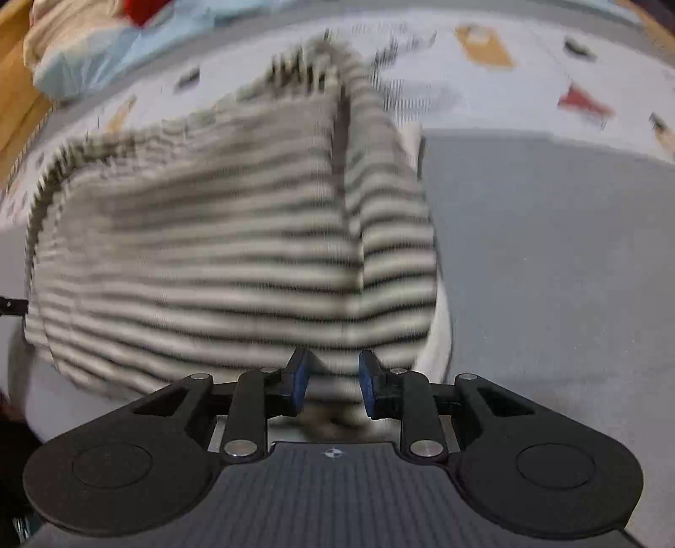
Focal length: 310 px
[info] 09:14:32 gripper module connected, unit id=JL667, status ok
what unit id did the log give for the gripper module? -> JL667
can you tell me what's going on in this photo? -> a black gripper with blue tips is pointed at a rumpled piece of dark and light striped fabric on a grey surface, with a white printed cloth behind it.
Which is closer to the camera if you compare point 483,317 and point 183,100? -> Point 483,317
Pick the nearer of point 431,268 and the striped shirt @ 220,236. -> Point 431,268
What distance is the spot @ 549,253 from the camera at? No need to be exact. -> 19 centimeters
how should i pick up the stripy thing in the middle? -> pinch a raised fold or edge of the fabric and lift it gently so it doesn't snag or bunch up.
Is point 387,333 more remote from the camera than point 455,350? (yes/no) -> No
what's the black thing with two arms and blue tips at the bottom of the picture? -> it's a robot gripper with two fingers.
